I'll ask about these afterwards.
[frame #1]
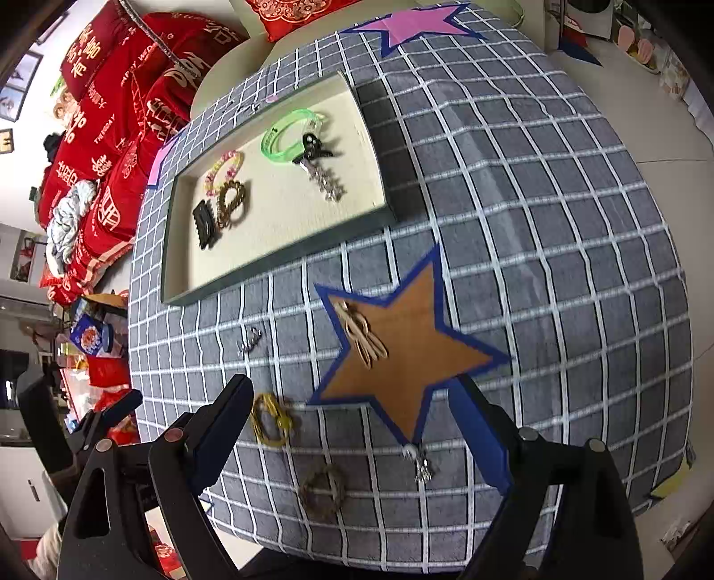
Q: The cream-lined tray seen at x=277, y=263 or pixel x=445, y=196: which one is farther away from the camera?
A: cream-lined tray seen at x=277, y=263
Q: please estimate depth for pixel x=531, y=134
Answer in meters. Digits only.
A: 0.176
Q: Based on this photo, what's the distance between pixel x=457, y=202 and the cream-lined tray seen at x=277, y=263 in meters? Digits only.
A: 0.167
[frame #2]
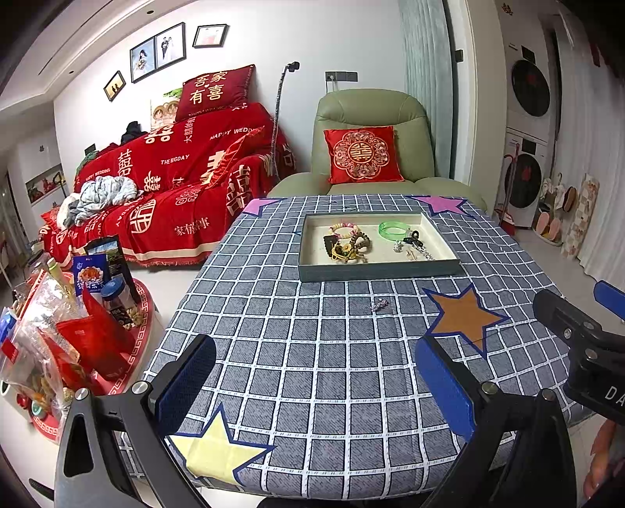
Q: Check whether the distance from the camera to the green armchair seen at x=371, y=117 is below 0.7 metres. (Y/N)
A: N
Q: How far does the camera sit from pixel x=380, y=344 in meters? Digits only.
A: 0.298
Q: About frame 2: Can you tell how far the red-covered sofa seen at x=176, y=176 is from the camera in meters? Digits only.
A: 1.597
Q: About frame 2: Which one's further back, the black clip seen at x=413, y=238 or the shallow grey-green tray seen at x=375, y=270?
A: black clip
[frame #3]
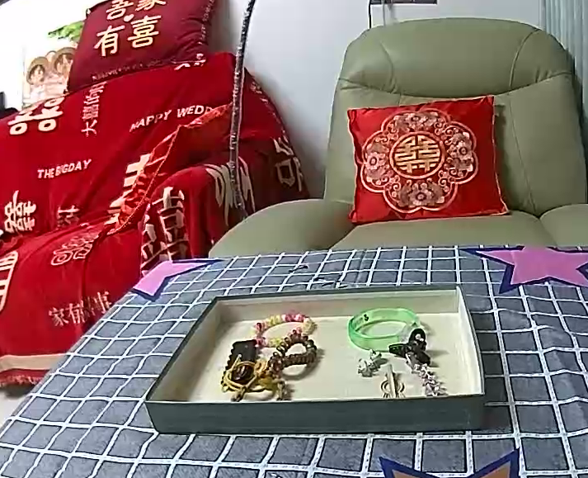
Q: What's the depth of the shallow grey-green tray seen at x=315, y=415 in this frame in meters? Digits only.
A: 0.386
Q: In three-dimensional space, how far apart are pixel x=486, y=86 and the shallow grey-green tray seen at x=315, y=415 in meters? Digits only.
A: 1.321
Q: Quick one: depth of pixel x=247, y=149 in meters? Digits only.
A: 1.675
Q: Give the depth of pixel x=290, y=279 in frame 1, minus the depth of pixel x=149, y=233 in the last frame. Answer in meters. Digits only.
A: -1.029
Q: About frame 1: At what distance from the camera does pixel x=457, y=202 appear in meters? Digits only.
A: 0.199
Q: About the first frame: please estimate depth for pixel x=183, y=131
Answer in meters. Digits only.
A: 0.438
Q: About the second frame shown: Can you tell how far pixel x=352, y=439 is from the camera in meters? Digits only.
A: 0.199
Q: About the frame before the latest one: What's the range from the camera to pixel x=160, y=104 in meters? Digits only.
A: 1.447
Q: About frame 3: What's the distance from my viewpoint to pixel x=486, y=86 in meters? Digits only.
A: 1.420
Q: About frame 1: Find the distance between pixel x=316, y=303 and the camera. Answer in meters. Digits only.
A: 0.235
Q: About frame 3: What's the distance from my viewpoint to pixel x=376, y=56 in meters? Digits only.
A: 1.556
